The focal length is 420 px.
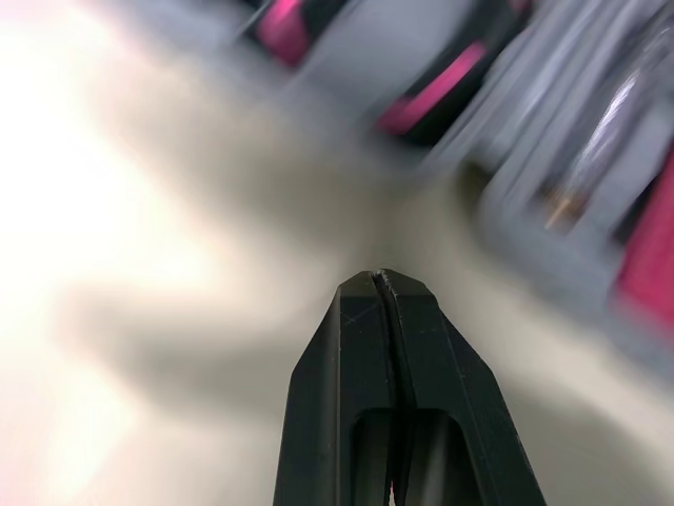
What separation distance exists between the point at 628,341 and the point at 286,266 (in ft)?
0.279

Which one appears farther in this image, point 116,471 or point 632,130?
point 632,130

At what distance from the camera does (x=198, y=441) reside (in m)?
0.091

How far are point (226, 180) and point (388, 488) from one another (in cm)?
7.9

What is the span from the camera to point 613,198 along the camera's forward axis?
104mm

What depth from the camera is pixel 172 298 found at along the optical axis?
99 mm

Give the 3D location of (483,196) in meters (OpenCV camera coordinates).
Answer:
(0.036, -0.013, 0.104)

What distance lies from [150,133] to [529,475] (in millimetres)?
109

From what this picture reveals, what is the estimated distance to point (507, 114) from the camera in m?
0.108

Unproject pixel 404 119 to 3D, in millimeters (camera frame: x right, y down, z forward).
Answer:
(16, -33, 106)

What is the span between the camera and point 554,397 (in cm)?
10.0

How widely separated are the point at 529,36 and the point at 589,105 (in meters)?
0.025

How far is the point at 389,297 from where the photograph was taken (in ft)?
0.260

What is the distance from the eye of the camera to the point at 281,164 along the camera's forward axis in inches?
4.24

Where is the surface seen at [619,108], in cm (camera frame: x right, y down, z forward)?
(7.4, -3.8, 11.0)

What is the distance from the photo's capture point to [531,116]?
0.109 meters

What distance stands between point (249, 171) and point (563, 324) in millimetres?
89

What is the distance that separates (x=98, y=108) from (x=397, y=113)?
0.078 metres

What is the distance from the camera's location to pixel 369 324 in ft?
0.227
